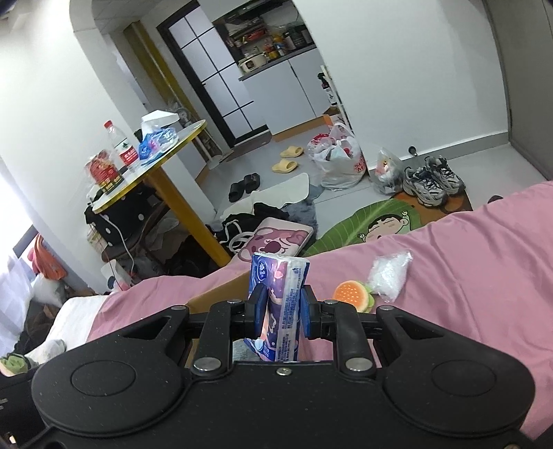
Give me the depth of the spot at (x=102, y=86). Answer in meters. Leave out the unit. 1.031
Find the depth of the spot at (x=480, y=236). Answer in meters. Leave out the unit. 0.293
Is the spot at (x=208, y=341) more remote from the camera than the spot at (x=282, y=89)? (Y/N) N
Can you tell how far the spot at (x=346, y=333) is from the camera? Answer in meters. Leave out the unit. 0.073
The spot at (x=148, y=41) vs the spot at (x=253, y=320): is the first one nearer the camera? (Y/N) N
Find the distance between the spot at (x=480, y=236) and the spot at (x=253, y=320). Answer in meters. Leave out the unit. 0.358
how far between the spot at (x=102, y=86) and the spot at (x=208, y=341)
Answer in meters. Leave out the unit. 1.650
